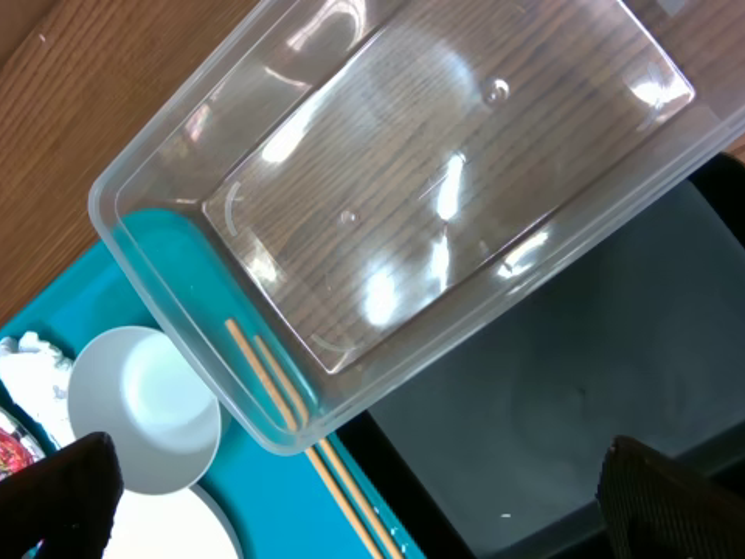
[request] Moving sideways at a steady speed, the white bowl near 142,398 would exit the picture quickest by heading which way, right or left? Return JSON.
[reply] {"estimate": "left"}
[request] If someone looks at a mirrored copy of this photo, which side, left or right, should they search for the white bowl near 142,398? Return JSON.
[reply] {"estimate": "right"}
